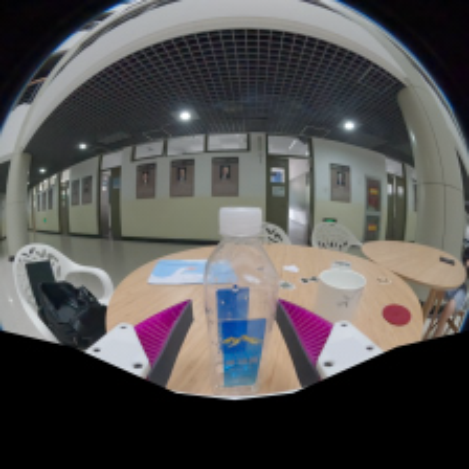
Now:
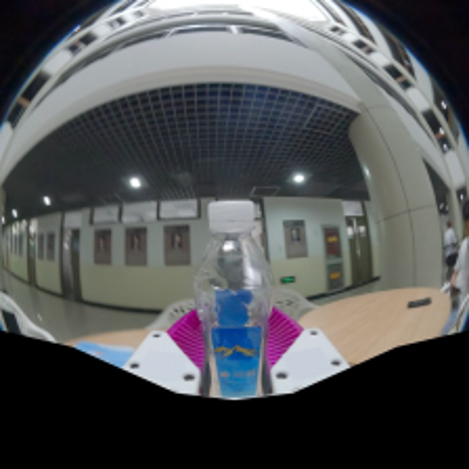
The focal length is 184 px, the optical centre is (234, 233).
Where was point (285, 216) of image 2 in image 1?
[332, 159]
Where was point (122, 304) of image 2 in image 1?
[165, 236]
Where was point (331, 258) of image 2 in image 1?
[371, 210]
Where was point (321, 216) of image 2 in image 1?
[365, 167]
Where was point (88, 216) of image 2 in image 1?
[130, 154]
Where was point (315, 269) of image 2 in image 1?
[355, 216]
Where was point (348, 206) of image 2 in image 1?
[390, 164]
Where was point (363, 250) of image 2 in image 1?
[398, 210]
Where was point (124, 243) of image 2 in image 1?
[169, 176]
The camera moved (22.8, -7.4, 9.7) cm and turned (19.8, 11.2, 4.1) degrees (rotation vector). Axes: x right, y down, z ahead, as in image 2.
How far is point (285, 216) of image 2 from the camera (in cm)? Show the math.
In image 1: (332, 159)
Lens distortion: too large to triangulate
Depth by eye ≈ 450.7 cm
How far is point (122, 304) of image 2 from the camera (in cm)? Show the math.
In image 1: (165, 236)
Lens distortion: too large to triangulate
Depth by eye ≈ 348.7 cm
